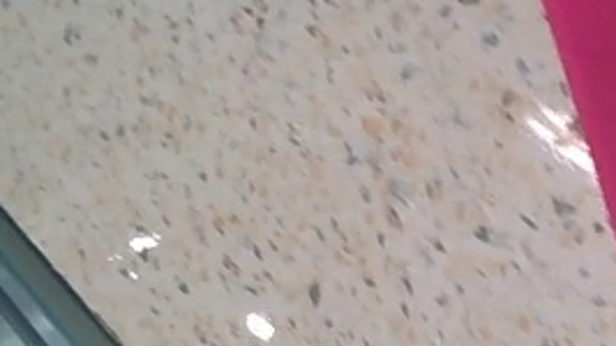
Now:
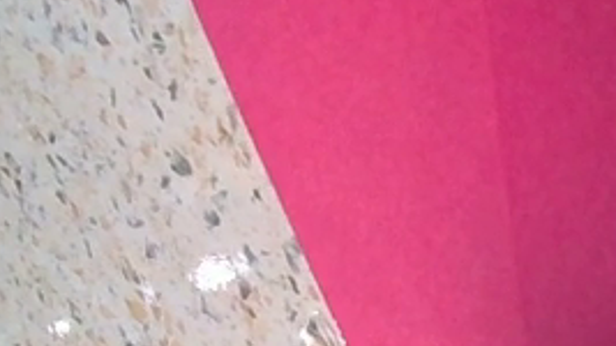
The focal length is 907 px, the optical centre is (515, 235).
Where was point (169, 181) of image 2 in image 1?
[451, 10]
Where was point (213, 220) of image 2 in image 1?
[491, 41]
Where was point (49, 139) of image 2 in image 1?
out of view
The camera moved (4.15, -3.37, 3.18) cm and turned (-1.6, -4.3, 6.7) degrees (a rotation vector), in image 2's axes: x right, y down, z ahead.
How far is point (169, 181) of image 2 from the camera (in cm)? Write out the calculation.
Same point in image 1: (451, 10)
Lens distortion: small
Without the rotation = (451, 10) rotated by (1.6, 4.3, -6.7) degrees = (491, -11)
Disparity in x = 491 - 169 = 322 px
Pixels from centre = 491 - 515 = -24 px
Depth = (focal length * move right - pixels from centre * move ahead) / disparity = (907 * 4.15 - (-24) * 3.18) / 322 = (3764.05 - (-76.32)) / 322 = 3840.37 / 322 = 11.9 cm
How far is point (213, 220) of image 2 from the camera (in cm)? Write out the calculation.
Same point in image 1: (491, 41)
Lens distortion: small
Without the rotation = (491, 41) rotated by (1.6, 4.3, -6.7) degrees = (535, 15)
Disparity in x = 535 - 213 = 322 px
Pixels from centre = 535 - 515 = 20 px
Depth = (focal length * move right - pixels from centre * move ahead) / disparity = (907 * 4.15 - 20 * 3.18) / 322 = (3764.05 - 63.6) / 322 = 3700.45 / 322 = 11.5 cm
